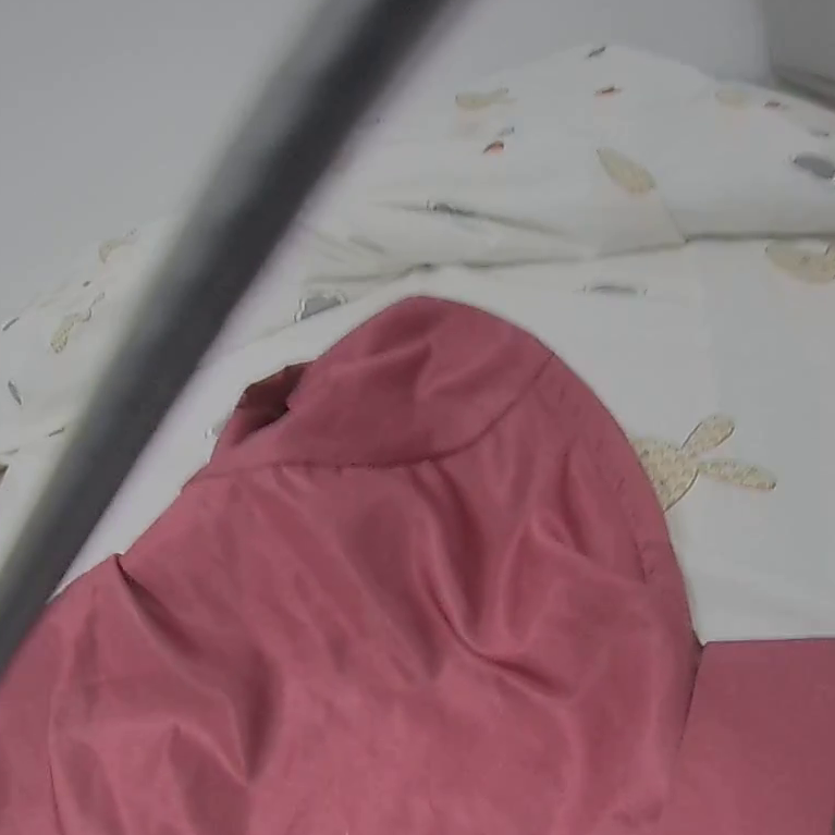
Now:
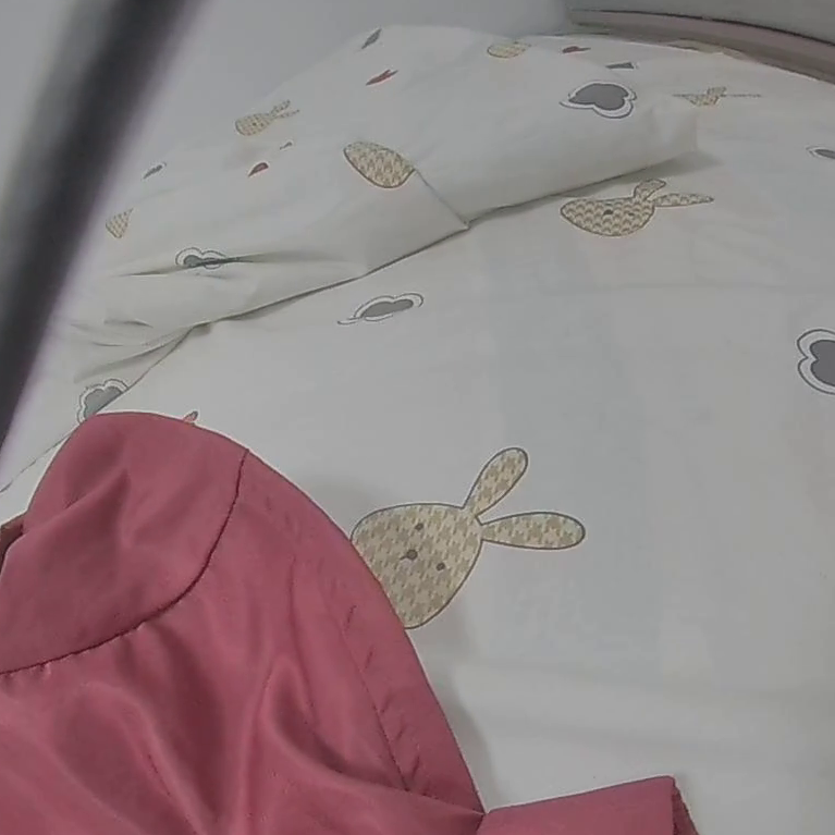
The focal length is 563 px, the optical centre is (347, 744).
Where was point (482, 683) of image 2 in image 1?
[694, 566]
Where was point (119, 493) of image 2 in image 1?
[423, 357]
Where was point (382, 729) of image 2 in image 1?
[640, 563]
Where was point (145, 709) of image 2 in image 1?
[429, 519]
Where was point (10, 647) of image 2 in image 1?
[316, 445]
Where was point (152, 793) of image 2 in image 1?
[414, 590]
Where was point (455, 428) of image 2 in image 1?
[676, 391]
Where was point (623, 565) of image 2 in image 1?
[802, 511]
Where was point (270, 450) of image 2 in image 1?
hidden
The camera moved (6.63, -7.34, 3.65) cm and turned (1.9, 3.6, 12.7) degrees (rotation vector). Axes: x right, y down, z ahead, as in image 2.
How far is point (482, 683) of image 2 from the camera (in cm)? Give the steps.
In image 1: (694, 566)
Lens distortion: too large to triangulate
Depth ≈ 17.4 cm
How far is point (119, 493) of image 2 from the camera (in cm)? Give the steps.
In image 1: (423, 357)
Lens distortion: too large to triangulate
Depth ≈ 18.7 cm
